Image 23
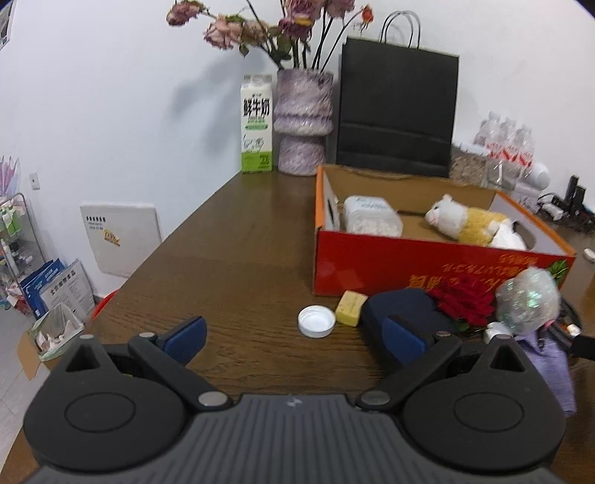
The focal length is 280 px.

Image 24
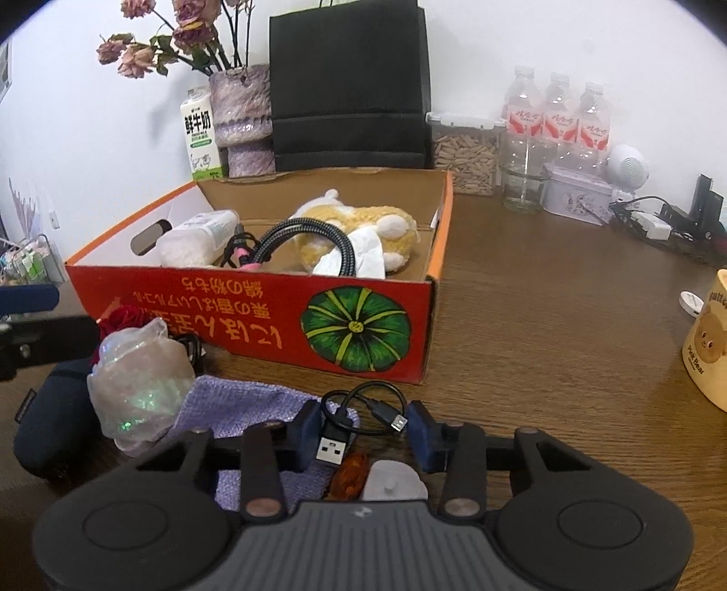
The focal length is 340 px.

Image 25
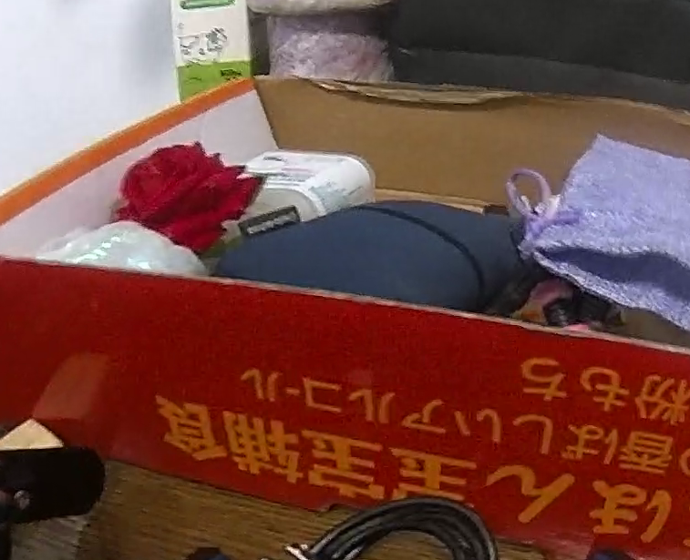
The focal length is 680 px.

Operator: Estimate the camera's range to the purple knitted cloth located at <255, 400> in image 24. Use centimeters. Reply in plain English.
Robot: The z-distance from the camera to the purple knitted cloth located at <255, 400> in image 24 is 14.7 centimetres.
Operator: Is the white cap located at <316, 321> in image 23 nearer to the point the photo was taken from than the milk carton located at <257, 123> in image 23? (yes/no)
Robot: yes
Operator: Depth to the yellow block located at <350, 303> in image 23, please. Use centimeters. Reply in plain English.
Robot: The camera is separated from the yellow block located at <350, 303> in image 23 by 23.7 centimetres.
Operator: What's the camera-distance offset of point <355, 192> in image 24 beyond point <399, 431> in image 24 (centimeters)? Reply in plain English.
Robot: The distance from the camera to point <355, 192> in image 24 minus the distance to point <399, 431> in image 24 comes out to 19.9 centimetres.
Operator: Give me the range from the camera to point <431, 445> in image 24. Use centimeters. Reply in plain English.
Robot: From where the picture was taken, point <431, 445> in image 24 is about 9.5 centimetres away.
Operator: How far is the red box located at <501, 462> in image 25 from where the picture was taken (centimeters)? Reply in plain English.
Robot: Along the camera's viewing axis, the red box located at <501, 462> in image 25 is 14.1 centimetres out.
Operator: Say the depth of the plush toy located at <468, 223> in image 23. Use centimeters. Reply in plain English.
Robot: Looking through the camera, the plush toy located at <468, 223> in image 23 is about 32.2 centimetres away.
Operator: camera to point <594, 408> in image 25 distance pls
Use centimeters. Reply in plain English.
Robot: The z-distance from the camera to point <594, 408> in image 25 is 12.5 centimetres.
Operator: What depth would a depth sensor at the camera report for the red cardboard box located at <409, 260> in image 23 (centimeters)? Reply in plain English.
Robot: The distance between the lens and the red cardboard box located at <409, 260> in image 23 is 22.9 centimetres.
